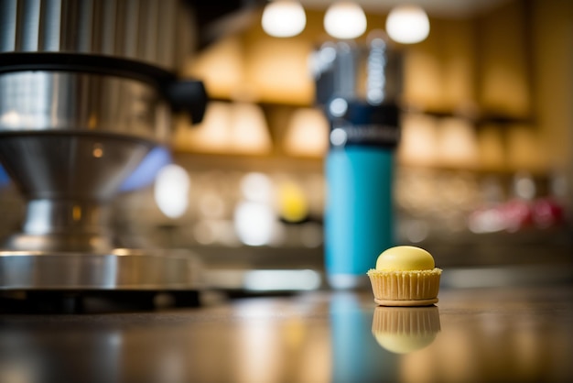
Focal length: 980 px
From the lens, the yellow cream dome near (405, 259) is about 660 mm away.
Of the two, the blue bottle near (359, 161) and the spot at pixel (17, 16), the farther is the blue bottle near (359, 161).
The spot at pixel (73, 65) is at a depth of 821 mm.
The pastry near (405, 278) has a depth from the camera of 662 mm.
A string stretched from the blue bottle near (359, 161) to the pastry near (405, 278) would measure 404 mm.
